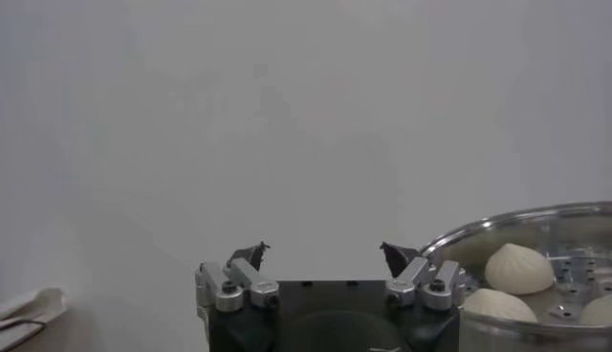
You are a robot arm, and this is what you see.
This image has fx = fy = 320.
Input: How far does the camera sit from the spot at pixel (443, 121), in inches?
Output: 25 inches
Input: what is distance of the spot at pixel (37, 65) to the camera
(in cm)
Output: 59 centimeters
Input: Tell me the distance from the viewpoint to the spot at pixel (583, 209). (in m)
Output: 0.43 meters
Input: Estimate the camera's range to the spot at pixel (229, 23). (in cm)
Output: 61 centimeters
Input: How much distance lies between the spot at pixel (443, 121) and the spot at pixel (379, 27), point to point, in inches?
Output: 9 inches
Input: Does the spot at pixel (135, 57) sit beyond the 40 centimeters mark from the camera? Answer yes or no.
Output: Yes
